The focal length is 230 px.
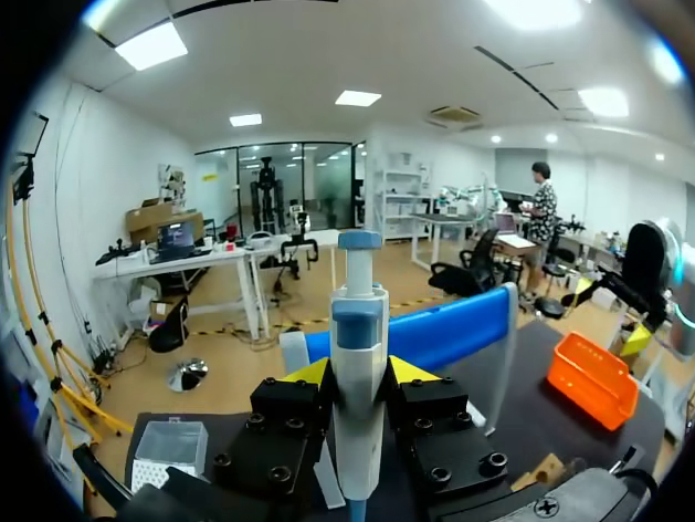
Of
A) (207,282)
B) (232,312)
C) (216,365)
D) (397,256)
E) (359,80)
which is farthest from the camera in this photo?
(397,256)

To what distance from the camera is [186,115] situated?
2.59 meters

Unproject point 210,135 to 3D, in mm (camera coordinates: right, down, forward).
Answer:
(-3058, -2811, 4014)

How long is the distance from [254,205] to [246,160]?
289.3cm

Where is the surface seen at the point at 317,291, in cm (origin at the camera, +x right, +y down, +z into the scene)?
(-33.9, 34.4, 263.3)

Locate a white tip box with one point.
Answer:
[169, 448]

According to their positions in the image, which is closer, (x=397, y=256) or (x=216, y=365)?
(x=216, y=365)

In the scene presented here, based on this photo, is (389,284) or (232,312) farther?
(389,284)

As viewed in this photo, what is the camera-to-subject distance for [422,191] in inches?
187.52

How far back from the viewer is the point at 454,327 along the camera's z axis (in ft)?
0.74

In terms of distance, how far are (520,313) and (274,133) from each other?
5.82m

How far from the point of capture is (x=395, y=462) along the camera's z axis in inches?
10.38

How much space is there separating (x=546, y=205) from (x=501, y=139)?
3.32 m

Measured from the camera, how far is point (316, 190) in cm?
560.2

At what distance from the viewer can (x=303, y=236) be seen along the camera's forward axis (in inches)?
65.61

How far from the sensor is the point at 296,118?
13.084ft

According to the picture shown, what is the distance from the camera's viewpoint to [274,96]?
2.79m

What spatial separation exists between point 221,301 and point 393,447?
254.8 centimetres

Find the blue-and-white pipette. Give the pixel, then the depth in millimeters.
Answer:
[356, 326], 87 millimeters
